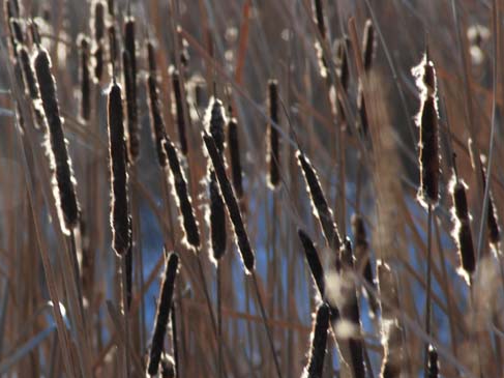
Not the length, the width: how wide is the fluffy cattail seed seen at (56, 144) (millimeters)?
Just about 18 millimeters.
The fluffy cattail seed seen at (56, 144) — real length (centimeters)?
Around 17.5 centimeters, longest side.
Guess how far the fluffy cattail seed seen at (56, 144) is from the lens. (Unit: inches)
Looks like 53.1 inches.
